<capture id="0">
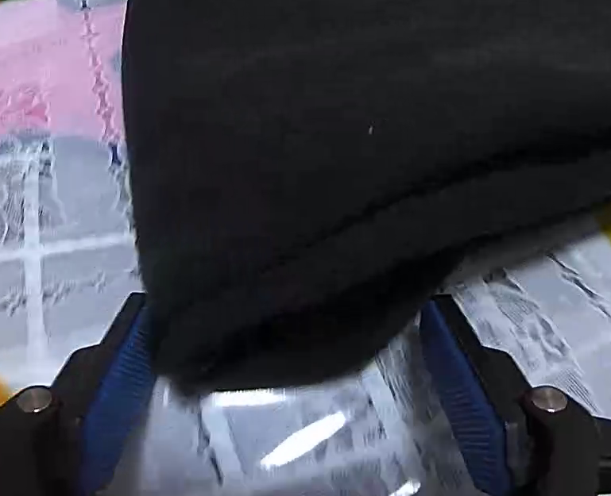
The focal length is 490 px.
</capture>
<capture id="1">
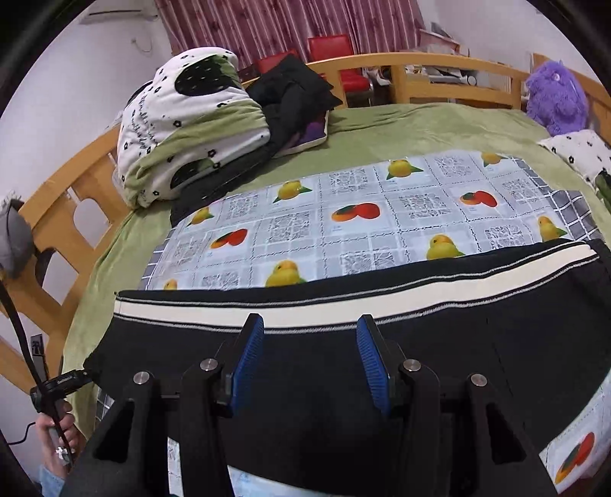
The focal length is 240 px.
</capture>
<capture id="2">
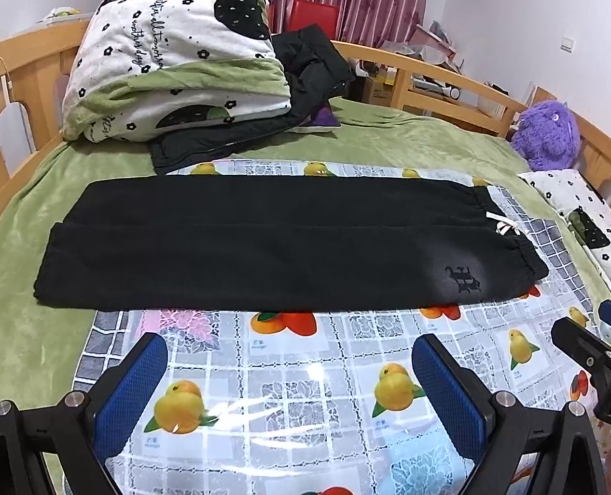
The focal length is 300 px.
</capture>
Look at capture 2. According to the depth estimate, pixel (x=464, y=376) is 80 mm from the camera.
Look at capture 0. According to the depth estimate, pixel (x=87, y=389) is 82 mm from the camera.
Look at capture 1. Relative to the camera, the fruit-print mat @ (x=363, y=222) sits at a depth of 379 mm.
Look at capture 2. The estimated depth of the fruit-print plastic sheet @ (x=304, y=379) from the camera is 314 mm.
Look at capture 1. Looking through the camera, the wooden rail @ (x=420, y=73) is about 1098 mm away.
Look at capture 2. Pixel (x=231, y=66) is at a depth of 564 mm.
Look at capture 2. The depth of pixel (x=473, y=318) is 417 mm.
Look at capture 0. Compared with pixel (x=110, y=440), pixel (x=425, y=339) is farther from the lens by 34 mm.
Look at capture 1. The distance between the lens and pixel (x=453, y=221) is 334 mm.
